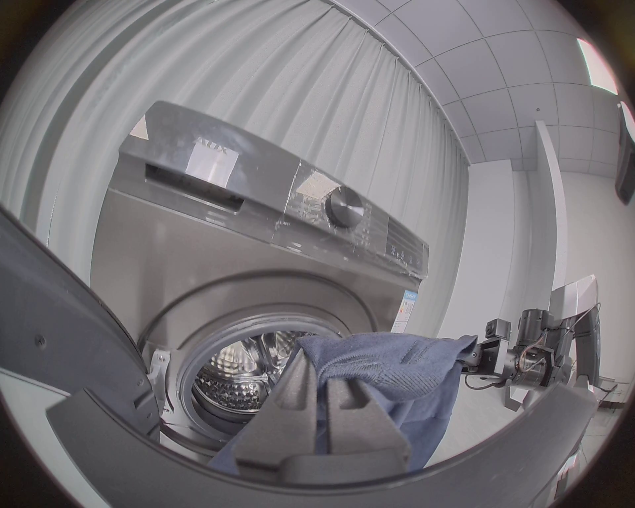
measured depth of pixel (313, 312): 262 mm
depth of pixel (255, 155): 183 mm
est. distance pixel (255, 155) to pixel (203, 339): 242 mm
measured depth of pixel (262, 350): 519 mm
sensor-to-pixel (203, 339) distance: 185 mm
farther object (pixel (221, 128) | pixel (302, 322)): pixel (302, 322)
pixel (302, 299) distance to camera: 250 mm
